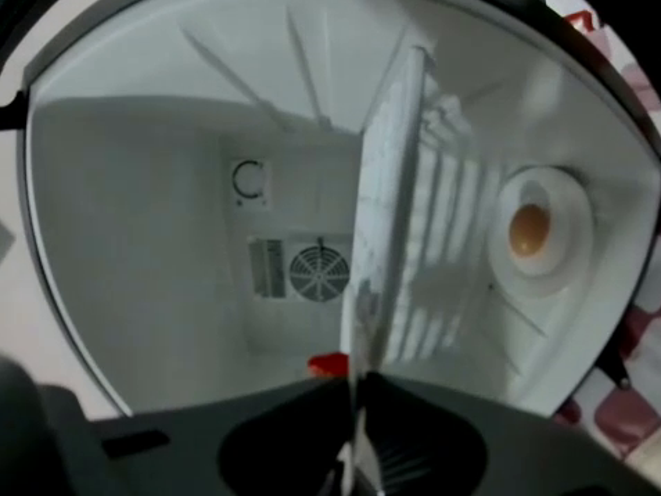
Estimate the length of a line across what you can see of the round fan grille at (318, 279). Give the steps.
True size ≈ 7.9 cm
Endpoints: (318, 245), (318, 301)
Size in pixels = 301 − 245 = 56 px
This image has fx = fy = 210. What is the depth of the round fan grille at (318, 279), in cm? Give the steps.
Depth = focal length × true size / size in pixels = 210 × 7.9 / 56 = 29.6 cm
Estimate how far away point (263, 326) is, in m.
0.314
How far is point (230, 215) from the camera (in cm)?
24.1
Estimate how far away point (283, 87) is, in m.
0.097
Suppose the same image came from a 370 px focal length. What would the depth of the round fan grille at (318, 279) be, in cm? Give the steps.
Depth = focal length × true size / size in pixels = 370 × 7.9 / 56 = 52.2 cm
